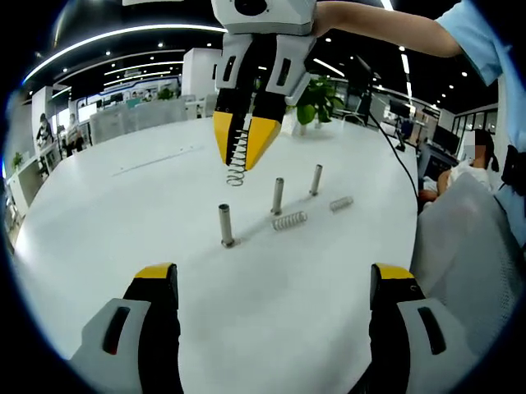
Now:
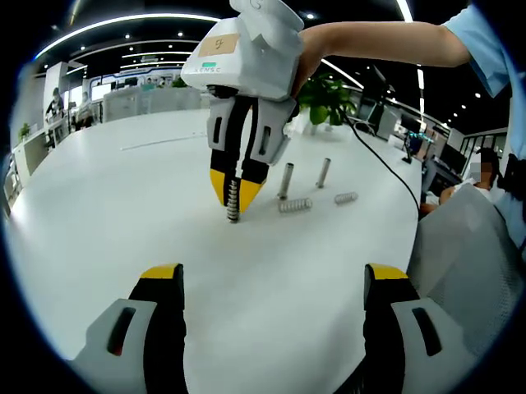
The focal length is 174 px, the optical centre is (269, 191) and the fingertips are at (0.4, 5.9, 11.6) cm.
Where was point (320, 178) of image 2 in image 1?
[313, 186]
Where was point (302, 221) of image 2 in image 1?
[298, 235]
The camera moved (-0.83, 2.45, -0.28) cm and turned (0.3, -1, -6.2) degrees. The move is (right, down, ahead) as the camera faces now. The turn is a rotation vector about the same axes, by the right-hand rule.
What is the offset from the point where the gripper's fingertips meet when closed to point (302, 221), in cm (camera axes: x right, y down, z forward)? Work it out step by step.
Match in image 1: (298, 235)
Lens distortion: too large to triangulate
Depth: about 23.3 cm
Right of the camera = (x - centre x) * depth / focal length = (302 - 269) * 23.3 / 174 = 4.4 cm
Down from the camera = (y - centre y) * depth / focal length = (221 - 191) * 23.3 / 174 = 4.0 cm
From the fingertips = (right, down, depth) - fingertips = (4.4, 4.0, 23.3) - (0.4, 5.9, 11.6) = (4.0, -1.9, 11.7) cm
Would the fingertips close on that exact spot? no
